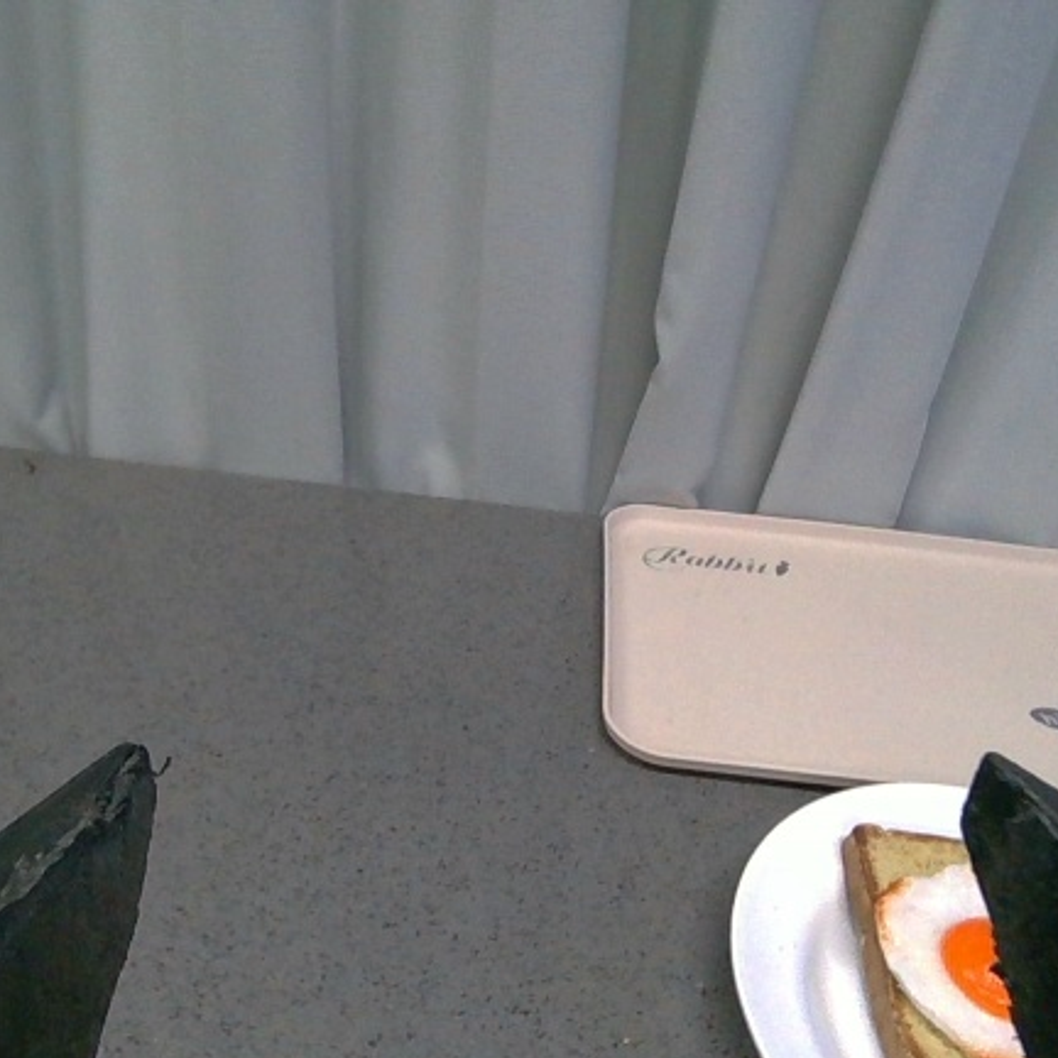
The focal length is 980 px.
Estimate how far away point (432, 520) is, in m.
0.705
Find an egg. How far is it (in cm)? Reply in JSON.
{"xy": [914, 904], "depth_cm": 38.6}
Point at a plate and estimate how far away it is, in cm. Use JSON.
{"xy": [794, 941], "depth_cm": 38.7}
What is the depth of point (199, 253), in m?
0.653
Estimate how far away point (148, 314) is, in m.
0.682
